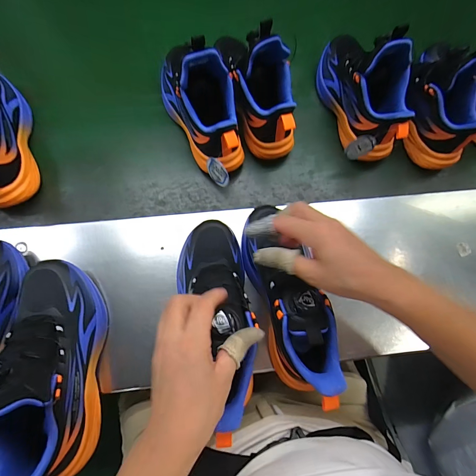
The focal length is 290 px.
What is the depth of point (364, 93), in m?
0.425
